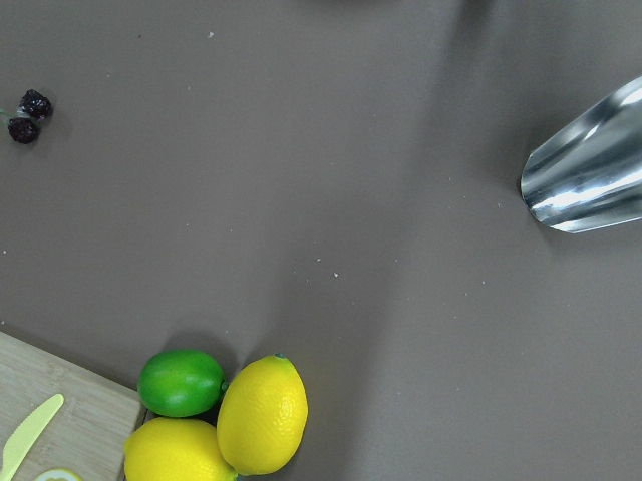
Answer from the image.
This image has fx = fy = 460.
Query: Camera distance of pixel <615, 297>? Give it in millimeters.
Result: 357 mm
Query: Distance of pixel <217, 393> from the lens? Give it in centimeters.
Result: 36.9 cm
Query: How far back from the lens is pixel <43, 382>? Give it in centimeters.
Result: 41.3 cm
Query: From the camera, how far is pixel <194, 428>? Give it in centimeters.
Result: 36.4 cm
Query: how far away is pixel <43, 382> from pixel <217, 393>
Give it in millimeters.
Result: 171 mm
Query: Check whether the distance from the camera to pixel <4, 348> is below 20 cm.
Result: No
